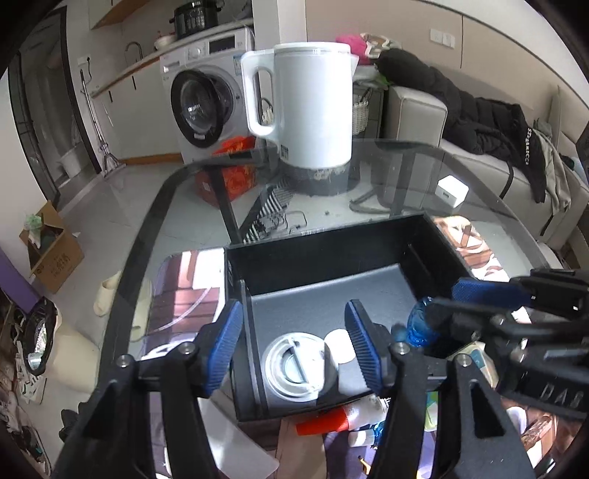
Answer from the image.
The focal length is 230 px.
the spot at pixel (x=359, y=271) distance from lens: 210 mm
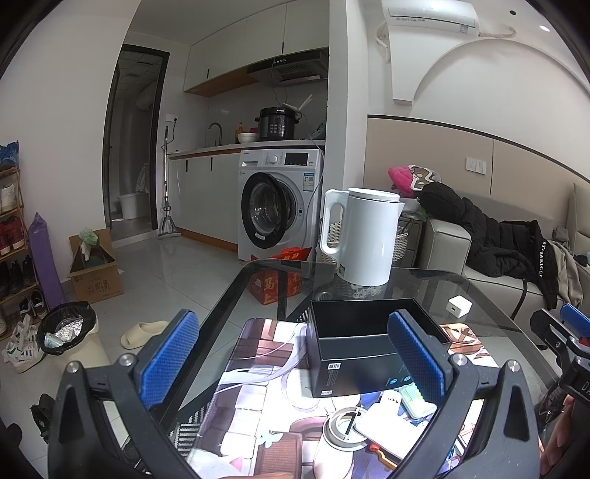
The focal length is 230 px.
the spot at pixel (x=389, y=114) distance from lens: 1418 mm
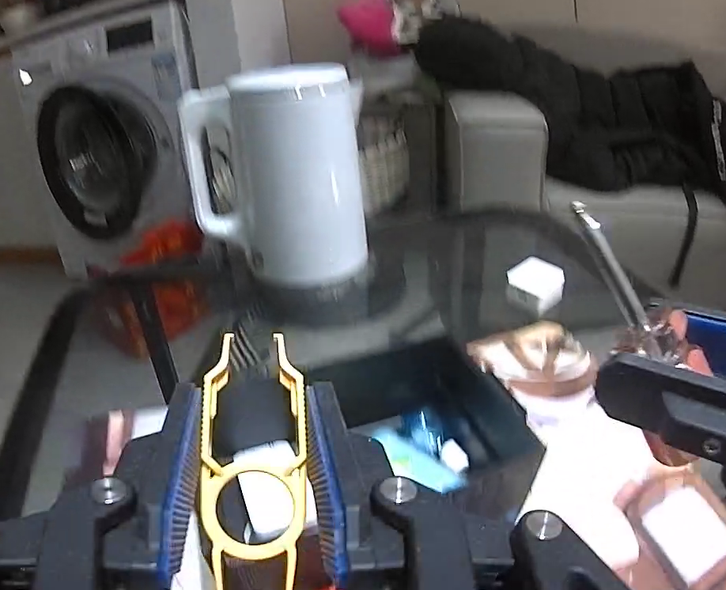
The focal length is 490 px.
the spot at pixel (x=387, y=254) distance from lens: 584 mm
